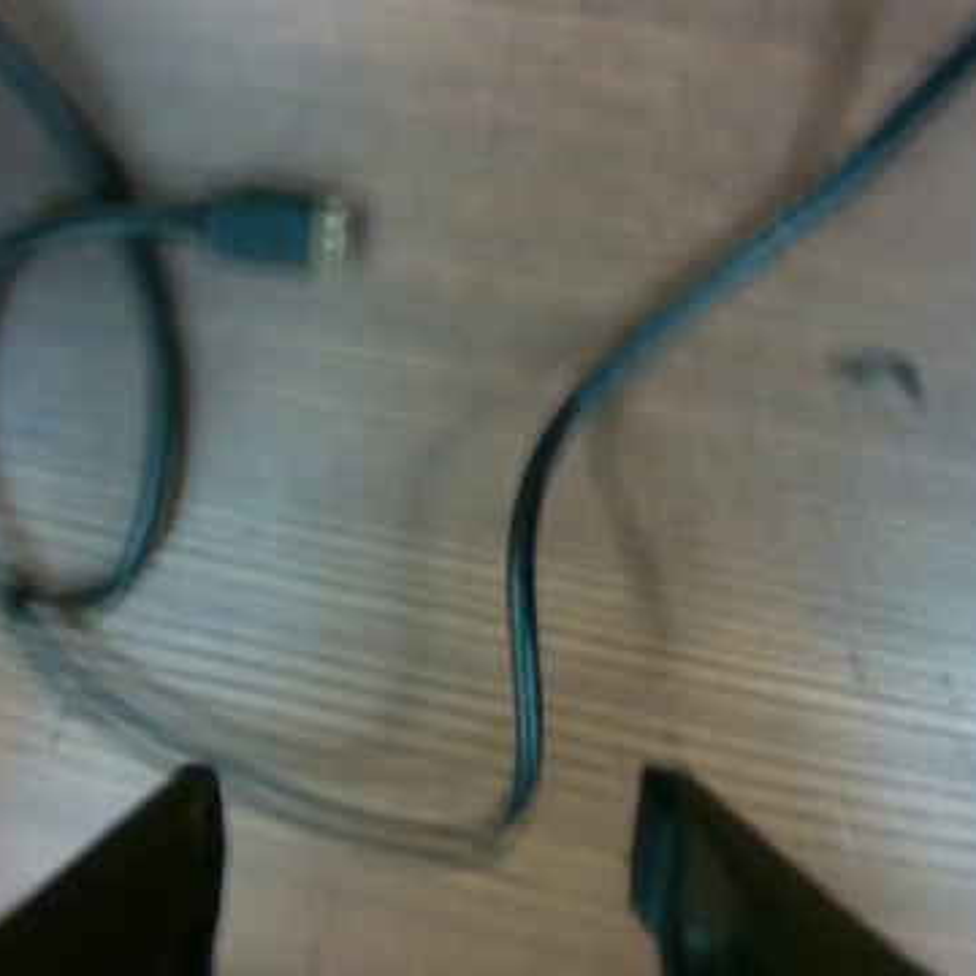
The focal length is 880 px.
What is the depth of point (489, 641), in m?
0.22
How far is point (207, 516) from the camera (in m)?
0.22
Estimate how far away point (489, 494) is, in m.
0.20
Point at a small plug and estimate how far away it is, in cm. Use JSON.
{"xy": [283, 229], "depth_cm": 17.8}
